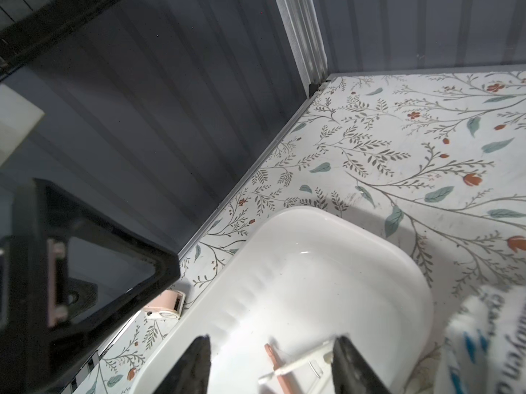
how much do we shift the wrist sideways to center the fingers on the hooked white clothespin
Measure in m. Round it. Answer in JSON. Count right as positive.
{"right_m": 0.04}
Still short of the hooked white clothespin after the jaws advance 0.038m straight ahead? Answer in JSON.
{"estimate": true}
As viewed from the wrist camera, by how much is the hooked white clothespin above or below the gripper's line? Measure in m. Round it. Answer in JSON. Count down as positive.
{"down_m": 0.11}
